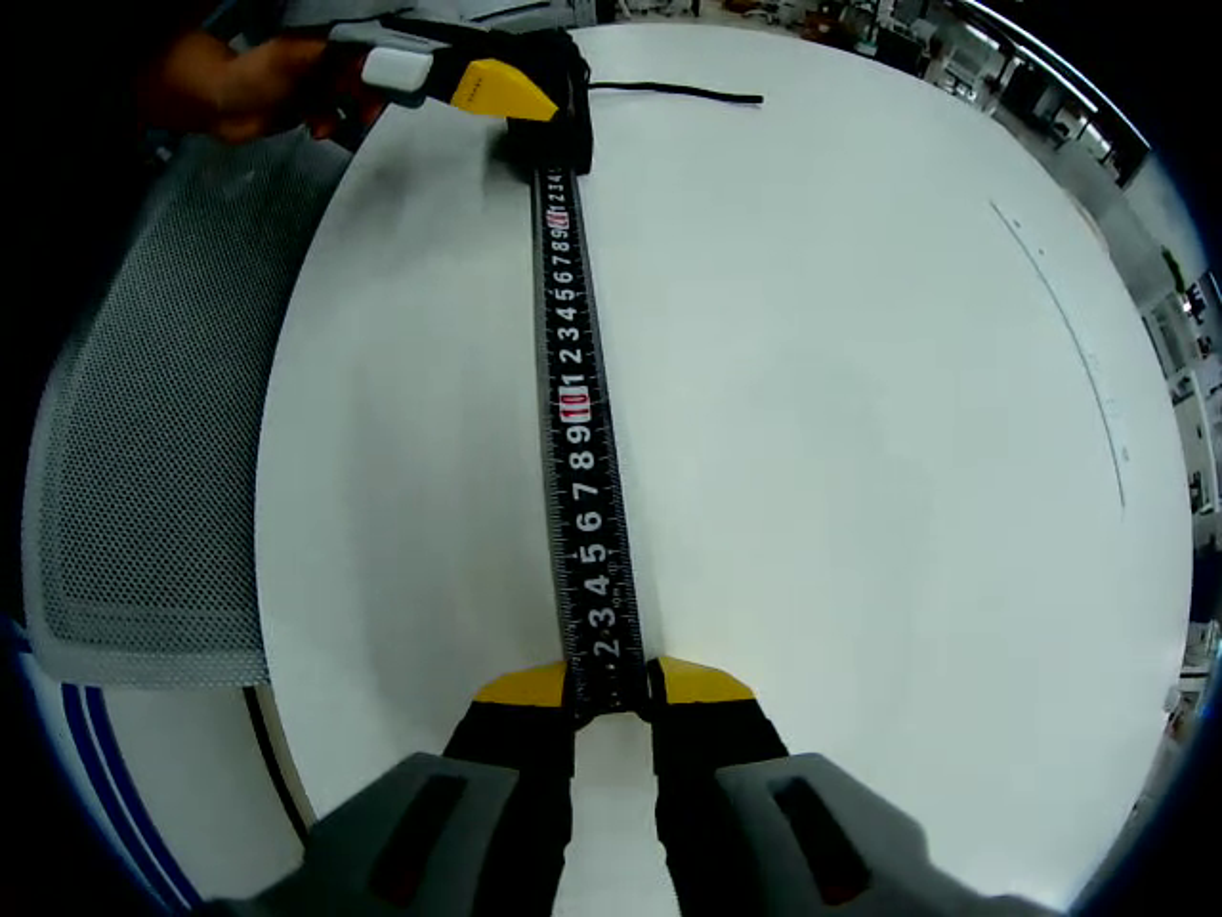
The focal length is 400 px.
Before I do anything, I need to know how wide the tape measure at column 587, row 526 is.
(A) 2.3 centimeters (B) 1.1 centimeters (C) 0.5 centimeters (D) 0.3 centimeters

(A)

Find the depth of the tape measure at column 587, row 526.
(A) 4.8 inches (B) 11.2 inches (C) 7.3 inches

(A)

